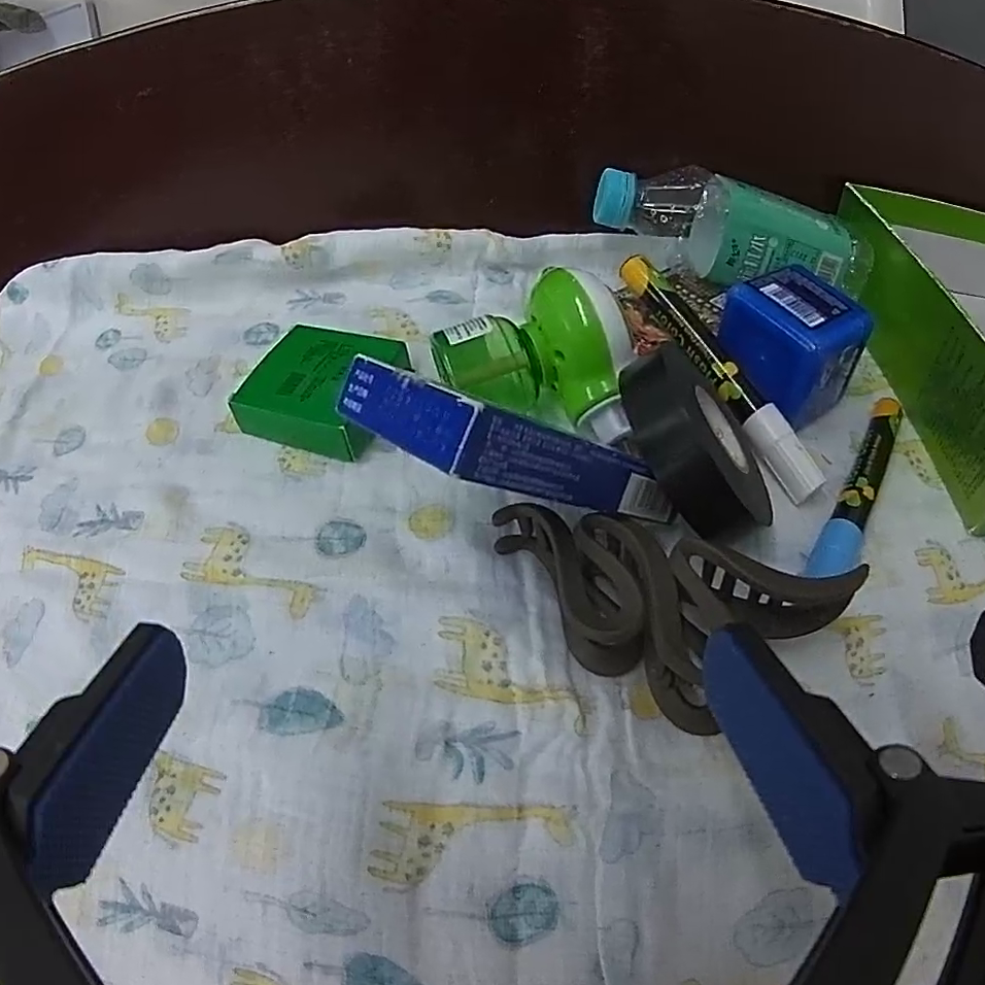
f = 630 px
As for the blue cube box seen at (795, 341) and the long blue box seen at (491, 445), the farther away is the blue cube box.
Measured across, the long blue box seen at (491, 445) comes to 1.8 cm.
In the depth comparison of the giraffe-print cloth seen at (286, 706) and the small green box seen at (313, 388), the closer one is the giraffe-print cloth.
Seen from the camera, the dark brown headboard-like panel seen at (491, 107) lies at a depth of 28.3 cm.
